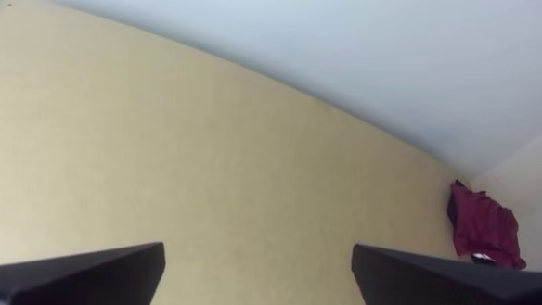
Which lies at the greater depth: the point at (220,268) or the point at (493,150)?
a: the point at (220,268)
b: the point at (493,150)
b
Are the camera and the point at (193,269) separated by more than 200 millimeters?
a: No
b: Yes
b
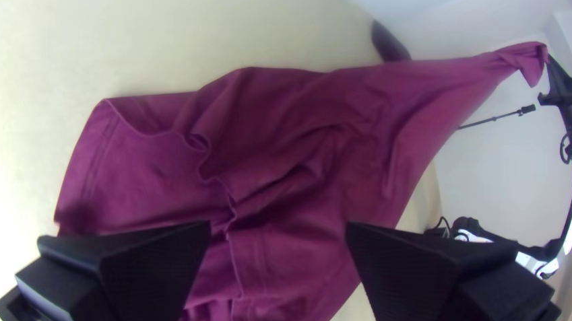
Which lies at the greater depth: the point at (201,281) or the point at (263,195)?
a: the point at (201,281)
b: the point at (263,195)
b
Are the camera and the point at (221,115) separated by more than 90 millimeters?
a: Yes
b: No
a
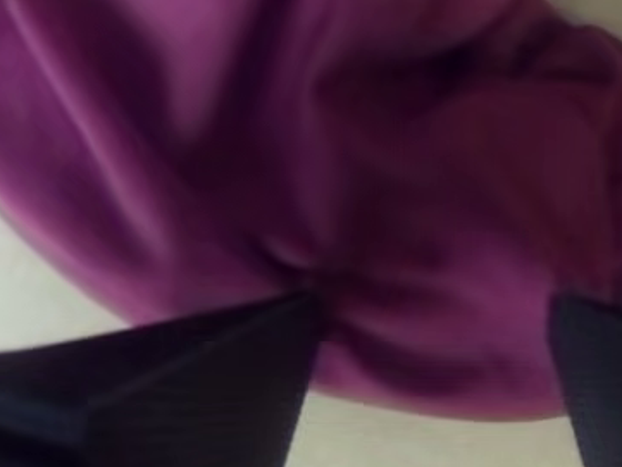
Are the camera and the point at (466,450) separated by more than 62 millimeters?
a: No
b: Yes
b
